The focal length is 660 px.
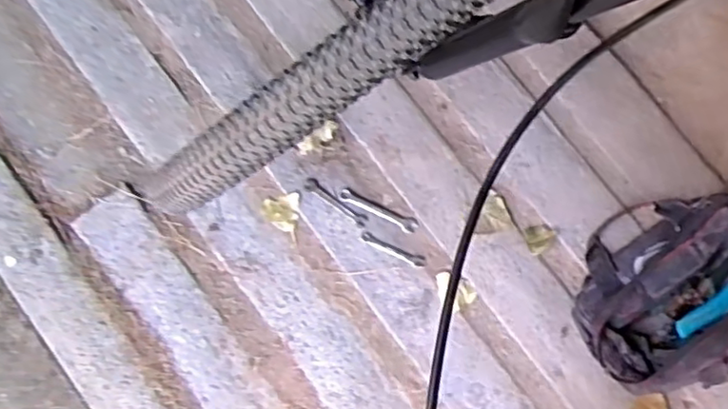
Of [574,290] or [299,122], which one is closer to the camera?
[299,122]

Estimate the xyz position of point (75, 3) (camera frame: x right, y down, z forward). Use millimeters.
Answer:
(-460, -321, 1070)

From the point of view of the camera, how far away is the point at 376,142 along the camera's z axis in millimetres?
1059

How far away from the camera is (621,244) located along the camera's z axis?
101.6 cm

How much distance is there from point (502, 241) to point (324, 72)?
0.628 meters

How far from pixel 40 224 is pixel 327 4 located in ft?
1.893

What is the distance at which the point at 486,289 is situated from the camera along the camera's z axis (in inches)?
40.57

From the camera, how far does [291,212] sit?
41.33 inches

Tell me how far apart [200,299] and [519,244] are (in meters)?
0.512

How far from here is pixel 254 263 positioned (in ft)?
3.426

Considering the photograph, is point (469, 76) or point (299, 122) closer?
point (299, 122)

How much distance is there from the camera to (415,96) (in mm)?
1062

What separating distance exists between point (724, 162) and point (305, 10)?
71.5cm

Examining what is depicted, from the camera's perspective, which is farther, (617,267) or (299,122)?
(617,267)

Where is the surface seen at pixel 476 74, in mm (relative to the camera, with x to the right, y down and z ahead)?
(181, -209, 1056)

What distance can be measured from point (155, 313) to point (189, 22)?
470mm

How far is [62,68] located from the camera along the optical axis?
1067 millimetres

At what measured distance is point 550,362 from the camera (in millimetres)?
1011

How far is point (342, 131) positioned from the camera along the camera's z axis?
3.472 ft

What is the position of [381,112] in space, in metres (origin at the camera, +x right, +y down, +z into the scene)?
(0.028, -0.148, 1.058)

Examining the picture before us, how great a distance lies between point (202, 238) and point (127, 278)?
131 mm
